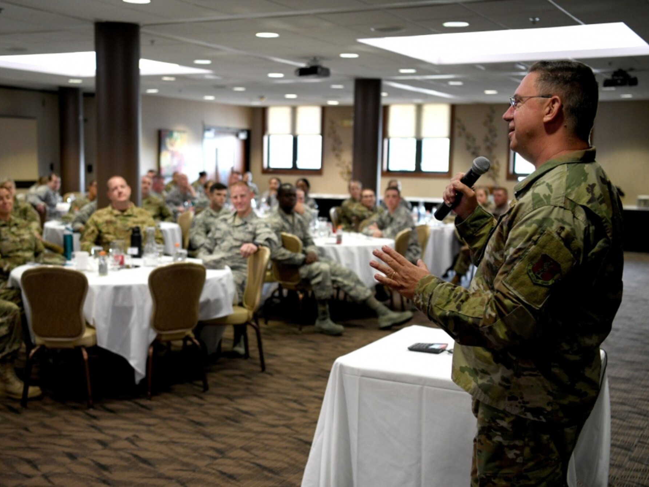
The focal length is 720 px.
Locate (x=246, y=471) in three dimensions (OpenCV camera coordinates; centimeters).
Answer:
(-44, 129, 407)

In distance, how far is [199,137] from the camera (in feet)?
66.2

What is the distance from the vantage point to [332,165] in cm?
2105

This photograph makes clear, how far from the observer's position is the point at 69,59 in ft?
44.8

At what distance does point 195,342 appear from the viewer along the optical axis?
5502 mm

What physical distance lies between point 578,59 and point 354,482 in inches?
337

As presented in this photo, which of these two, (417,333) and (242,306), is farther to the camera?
(242,306)

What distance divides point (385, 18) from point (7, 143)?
11400 mm

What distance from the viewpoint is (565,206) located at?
1.88 meters

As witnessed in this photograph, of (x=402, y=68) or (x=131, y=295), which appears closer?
(x=131, y=295)

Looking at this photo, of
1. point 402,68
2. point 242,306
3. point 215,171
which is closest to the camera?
point 242,306

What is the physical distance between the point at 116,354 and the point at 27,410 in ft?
3.14

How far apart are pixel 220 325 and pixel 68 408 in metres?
1.53

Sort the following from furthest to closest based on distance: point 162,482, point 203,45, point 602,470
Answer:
point 203,45, point 162,482, point 602,470

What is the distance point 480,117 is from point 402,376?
1692 centimetres

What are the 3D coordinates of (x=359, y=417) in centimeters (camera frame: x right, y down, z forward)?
(15, 72, 300)

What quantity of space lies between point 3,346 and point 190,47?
568 cm

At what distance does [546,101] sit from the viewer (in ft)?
6.47

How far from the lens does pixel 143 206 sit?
1045 centimetres

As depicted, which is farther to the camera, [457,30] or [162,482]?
[457,30]

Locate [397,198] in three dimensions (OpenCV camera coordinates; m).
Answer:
(0.94, -0.58, 9.28)

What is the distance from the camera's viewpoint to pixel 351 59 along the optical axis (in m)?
10.6

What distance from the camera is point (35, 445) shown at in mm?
4378
